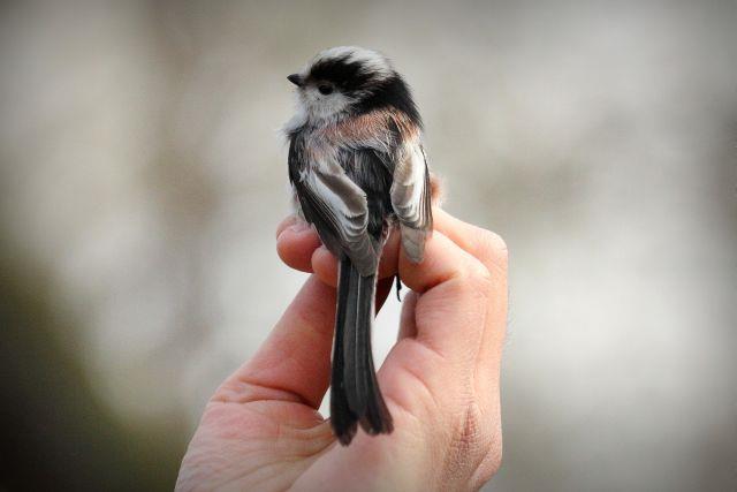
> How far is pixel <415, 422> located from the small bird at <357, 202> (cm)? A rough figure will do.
8 cm
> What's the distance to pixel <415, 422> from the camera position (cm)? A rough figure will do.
21 cm
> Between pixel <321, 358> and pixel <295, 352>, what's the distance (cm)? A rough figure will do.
1 cm
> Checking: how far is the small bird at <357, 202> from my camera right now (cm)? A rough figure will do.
26 cm
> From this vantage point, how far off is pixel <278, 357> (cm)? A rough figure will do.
27 cm
